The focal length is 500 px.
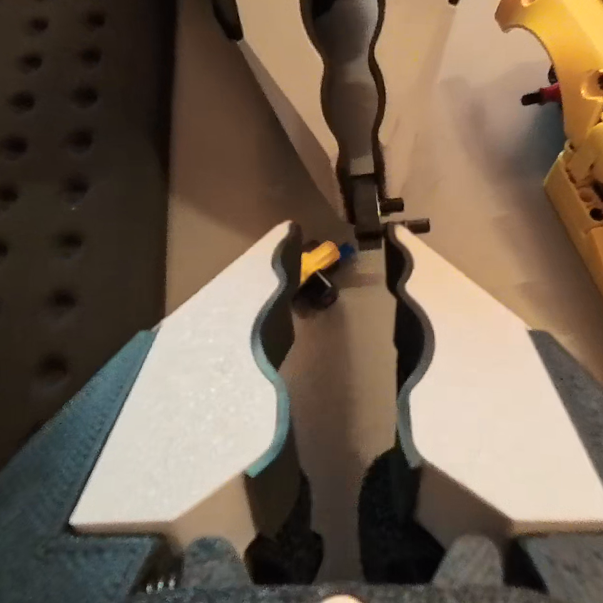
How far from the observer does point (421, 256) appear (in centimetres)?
11.4

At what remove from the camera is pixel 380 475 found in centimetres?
15.4

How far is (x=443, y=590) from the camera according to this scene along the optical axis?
0.053 metres

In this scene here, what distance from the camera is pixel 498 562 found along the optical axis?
0.057 meters

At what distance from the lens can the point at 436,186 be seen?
19.3 cm

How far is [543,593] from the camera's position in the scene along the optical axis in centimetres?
5.5

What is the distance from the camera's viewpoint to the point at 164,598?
5.5cm
